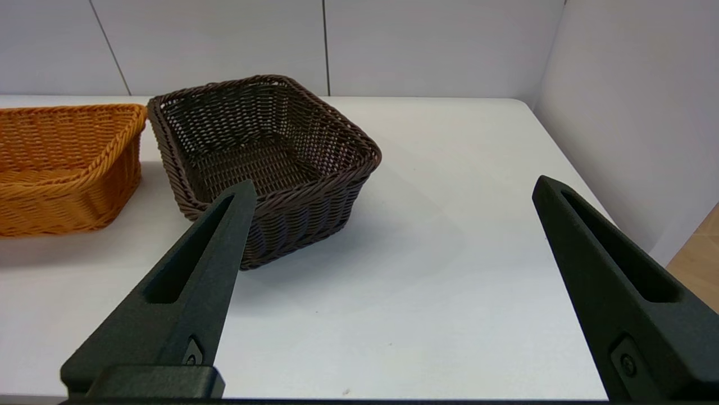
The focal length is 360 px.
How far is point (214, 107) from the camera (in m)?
0.500
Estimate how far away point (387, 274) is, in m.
0.378
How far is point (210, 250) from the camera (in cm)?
8.7
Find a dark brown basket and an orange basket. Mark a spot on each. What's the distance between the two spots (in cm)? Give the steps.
Dark brown basket: at (248, 128), depth ≈ 53.4 cm
Orange basket: at (68, 145), depth ≈ 49.6 cm
Gap across the image ≈ 23.9 cm
Depth gap = 53.4 − 49.6 = 3.8 cm
Straight-line distance = √(gap across the image² + depth gap²) = √(23.9² + 3.8²) = 24.2 cm
